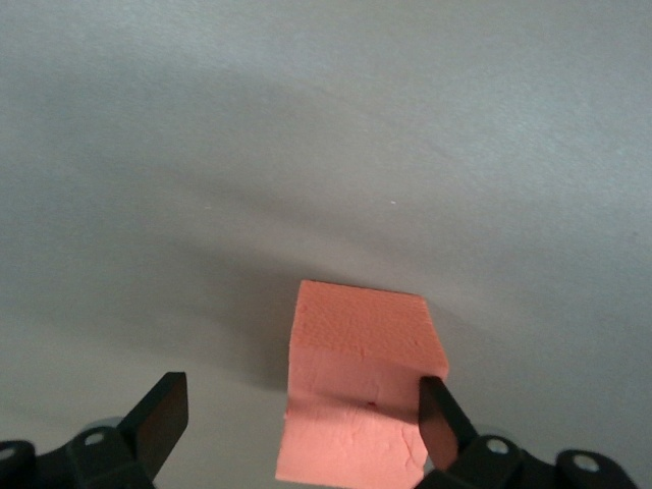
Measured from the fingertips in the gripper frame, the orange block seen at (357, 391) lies two centimetres to the right, one centimetre up and two centimetres back.
